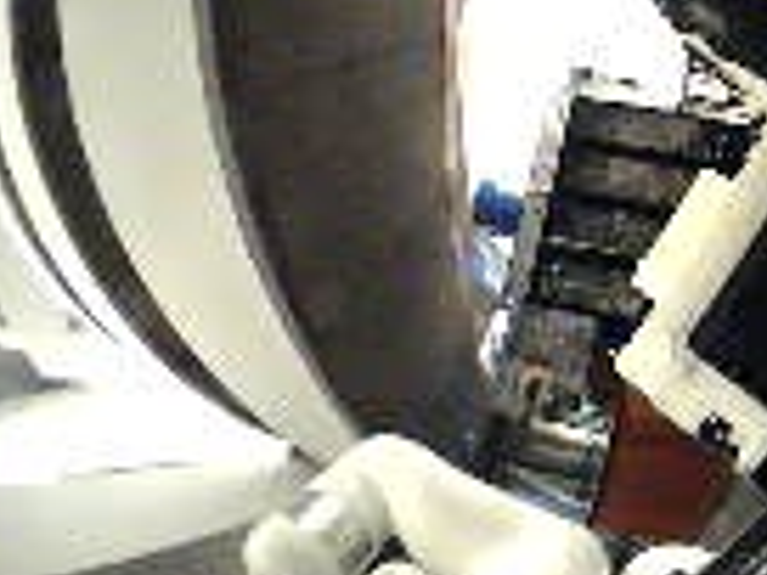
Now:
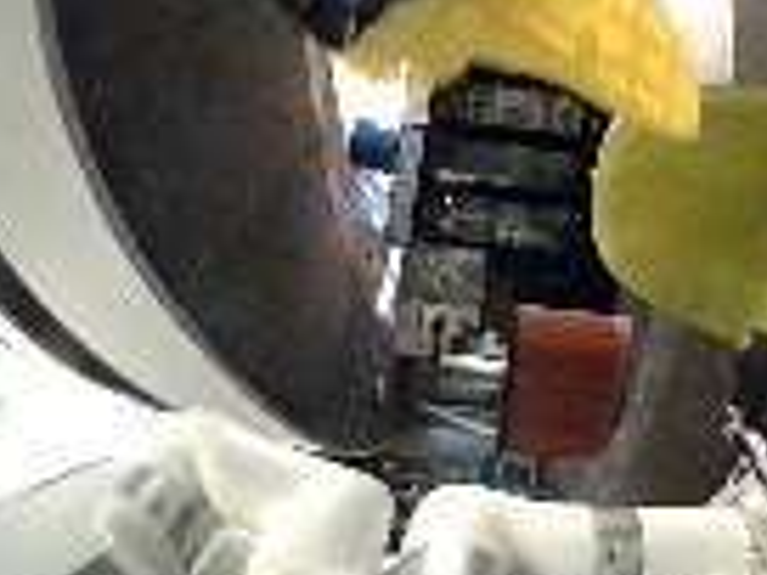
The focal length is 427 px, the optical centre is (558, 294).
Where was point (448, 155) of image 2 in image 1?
[566, 222]
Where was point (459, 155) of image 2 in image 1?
[576, 223]
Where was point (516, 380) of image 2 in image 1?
[615, 451]
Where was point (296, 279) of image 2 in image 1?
[410, 323]
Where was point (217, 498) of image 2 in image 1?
[408, 536]
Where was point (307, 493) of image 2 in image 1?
[530, 541]
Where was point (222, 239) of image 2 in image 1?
[348, 275]
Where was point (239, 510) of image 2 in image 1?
[440, 552]
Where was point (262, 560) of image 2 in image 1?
out of view
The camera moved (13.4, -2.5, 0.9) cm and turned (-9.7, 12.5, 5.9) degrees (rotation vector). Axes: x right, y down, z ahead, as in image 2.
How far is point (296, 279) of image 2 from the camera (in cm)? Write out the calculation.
Match in image 1: (410, 323)
Lens distortion: too large to triangulate
Depth: about 277.6 cm
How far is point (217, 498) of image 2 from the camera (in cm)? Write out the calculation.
Match in image 1: (408, 536)
Lens distortion: too large to triangulate
Depth: about 28.3 cm
